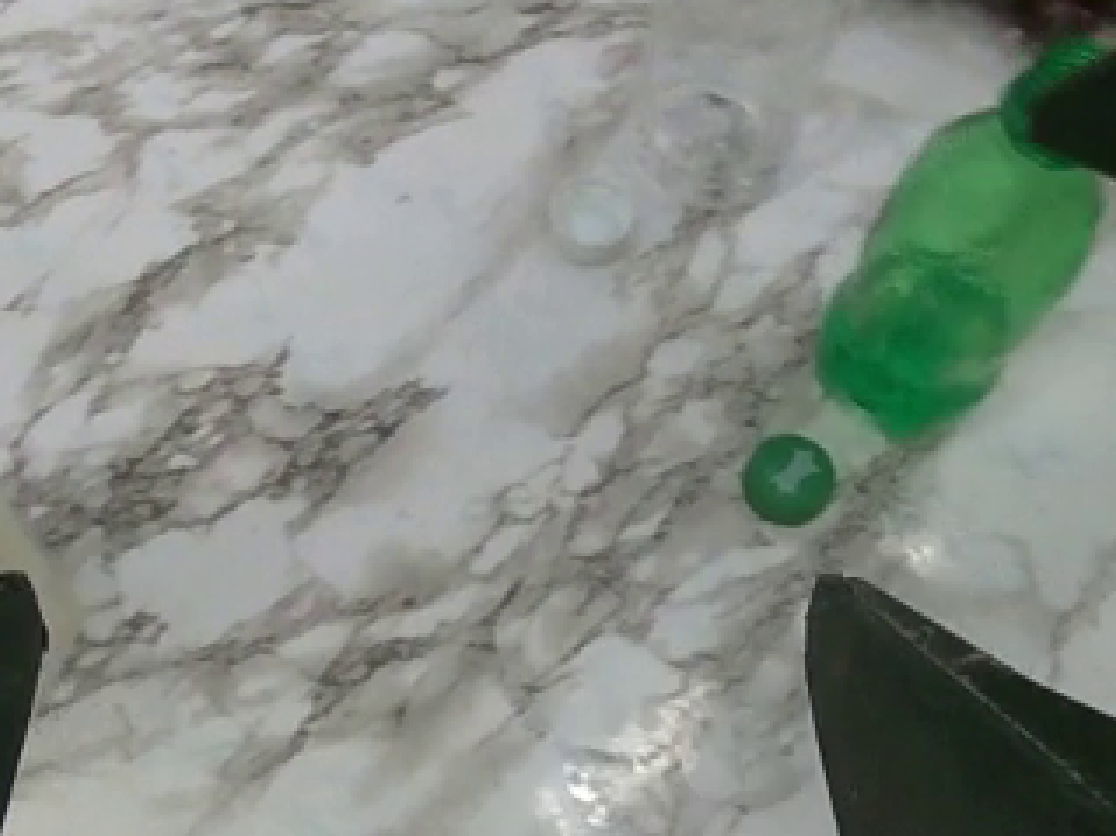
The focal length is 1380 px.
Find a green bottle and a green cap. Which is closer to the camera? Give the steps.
Green bottle: pixel (981, 232), depth ≈ 37.4 cm
Green cap: pixel (788, 477), depth ≈ 45.1 cm
Depths: 37.4 < 45.1
Answer: green bottle
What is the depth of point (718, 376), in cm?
48.2
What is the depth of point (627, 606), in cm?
44.3
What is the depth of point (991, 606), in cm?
44.9
